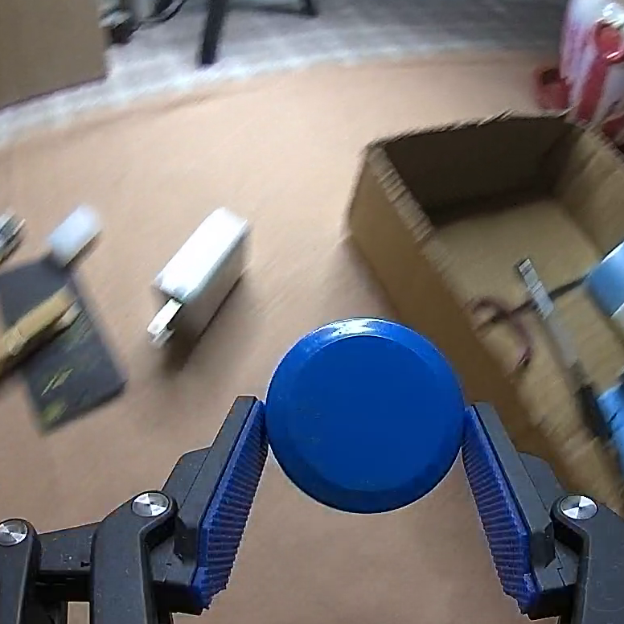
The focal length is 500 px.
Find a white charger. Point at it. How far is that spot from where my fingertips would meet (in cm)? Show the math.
Where the fingertips would meet: pixel (365, 408), depth ≈ 13.1 cm
White charger: pixel (200, 285), depth ≈ 20.8 cm
Forward = object depth - fingertip depth = 20.8 - 13.1 = 7.7 cm
Right of the fingertips ≈ -7.2 cm
Down from the fingertips ≈ -3.2 cm
Straight-line distance = sqrt(forward^2 + right^2 + down^2) = sqrt(7.7^2 + (-7.2)^2 + (-3.2)^2) = 11.0 cm
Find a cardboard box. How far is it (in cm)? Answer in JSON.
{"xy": [394, 221], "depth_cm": 22.5}
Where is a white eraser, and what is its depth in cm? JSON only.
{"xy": [71, 232], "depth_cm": 23.4}
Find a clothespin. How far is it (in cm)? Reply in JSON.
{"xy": [26, 338], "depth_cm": 19.4}
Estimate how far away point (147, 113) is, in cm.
31.2
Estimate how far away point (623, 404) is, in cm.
23.8
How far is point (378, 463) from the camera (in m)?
0.110
